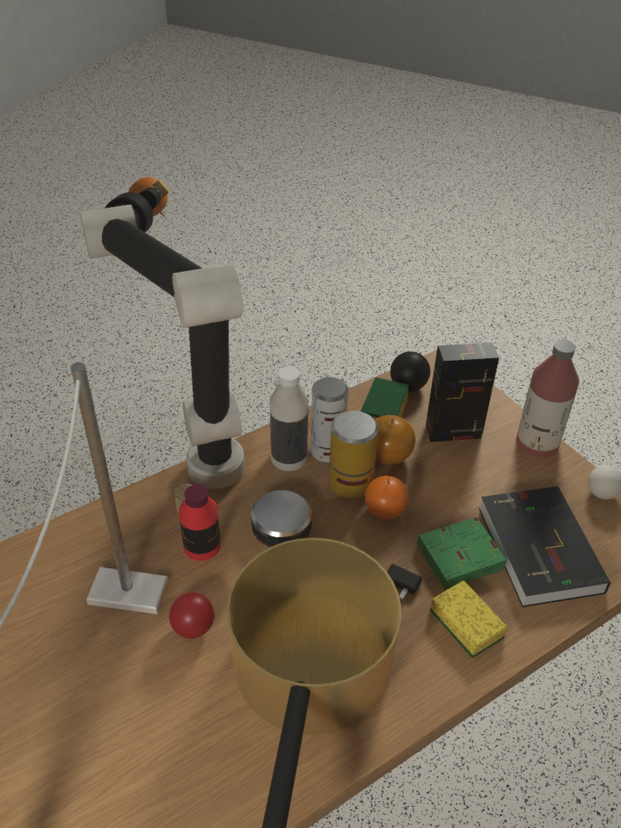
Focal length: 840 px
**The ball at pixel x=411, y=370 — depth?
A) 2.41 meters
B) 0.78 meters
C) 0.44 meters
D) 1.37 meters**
D

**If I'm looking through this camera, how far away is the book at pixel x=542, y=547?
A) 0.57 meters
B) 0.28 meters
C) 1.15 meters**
C

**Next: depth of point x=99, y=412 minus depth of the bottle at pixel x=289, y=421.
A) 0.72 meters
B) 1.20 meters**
B

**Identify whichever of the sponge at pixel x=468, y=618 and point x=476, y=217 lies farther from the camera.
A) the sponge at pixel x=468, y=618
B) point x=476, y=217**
B

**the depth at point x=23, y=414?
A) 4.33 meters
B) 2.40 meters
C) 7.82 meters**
B

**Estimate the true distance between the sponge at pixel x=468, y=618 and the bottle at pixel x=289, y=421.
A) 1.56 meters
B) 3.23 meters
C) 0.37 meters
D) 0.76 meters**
C

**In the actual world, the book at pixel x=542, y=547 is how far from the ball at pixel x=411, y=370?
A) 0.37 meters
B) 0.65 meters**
A

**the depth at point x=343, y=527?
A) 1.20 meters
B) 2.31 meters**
A

